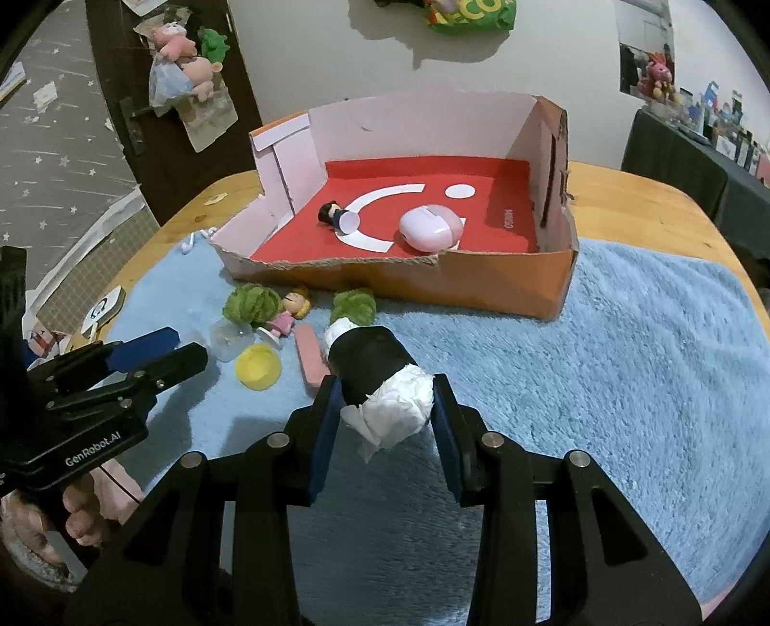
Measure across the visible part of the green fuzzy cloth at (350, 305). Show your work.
Physical size: about 2.6 cm
Edges: (332, 304), (375, 308)
Size in pixels = sqrt((375 - 332)^2 + (308 - 304)^2) = 43 px
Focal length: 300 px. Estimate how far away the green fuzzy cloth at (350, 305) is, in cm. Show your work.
Depth = focal length * physical size / size in pixels = 300 * 2.6 / 43 = 18.1 cm
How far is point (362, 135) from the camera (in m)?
0.319
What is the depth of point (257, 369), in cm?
17.4
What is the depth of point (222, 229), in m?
0.238
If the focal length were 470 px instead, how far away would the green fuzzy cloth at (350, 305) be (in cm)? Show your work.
Depth = focal length * physical size / size in pixels = 470 * 2.6 / 43 = 28.4 cm
